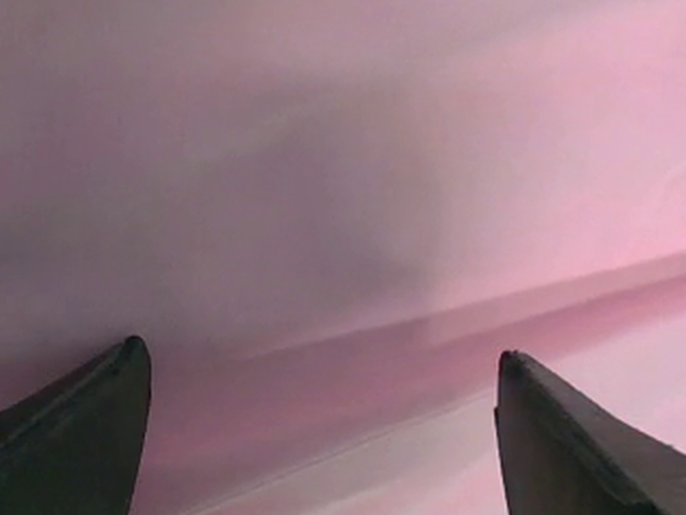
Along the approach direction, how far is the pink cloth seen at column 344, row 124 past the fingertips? roughly 3.7 cm
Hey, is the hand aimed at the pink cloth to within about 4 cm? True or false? true
